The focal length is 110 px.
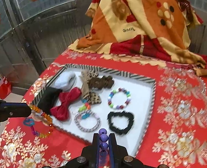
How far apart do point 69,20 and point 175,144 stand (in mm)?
932

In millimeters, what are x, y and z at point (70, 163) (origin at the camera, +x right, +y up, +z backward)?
(-23, -54, -62)

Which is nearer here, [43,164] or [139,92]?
[43,164]

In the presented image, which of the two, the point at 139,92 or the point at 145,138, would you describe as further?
the point at 139,92

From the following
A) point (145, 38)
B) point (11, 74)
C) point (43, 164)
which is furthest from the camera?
point (11, 74)

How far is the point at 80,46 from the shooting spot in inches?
22.74

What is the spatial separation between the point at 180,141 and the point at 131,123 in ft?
0.446

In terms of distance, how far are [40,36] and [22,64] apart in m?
0.576

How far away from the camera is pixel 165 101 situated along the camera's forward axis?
295 mm

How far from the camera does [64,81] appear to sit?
33.1 cm

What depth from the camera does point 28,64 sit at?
3.762 feet

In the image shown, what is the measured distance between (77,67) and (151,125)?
0.314m

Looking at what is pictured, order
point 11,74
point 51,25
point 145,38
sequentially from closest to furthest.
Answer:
point 145,38
point 51,25
point 11,74

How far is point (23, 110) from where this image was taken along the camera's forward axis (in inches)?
5.70

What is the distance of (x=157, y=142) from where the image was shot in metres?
0.213

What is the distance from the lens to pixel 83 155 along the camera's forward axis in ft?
0.250

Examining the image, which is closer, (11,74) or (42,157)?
(42,157)

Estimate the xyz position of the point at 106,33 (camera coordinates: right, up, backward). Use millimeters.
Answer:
(17, 256, -539)

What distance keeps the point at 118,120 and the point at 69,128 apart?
0.125m

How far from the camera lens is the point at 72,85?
368 mm

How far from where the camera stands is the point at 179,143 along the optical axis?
19.9 centimetres

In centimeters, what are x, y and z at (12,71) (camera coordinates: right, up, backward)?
(-150.0, 30.4, -147.4)

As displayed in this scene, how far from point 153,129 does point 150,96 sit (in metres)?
0.098
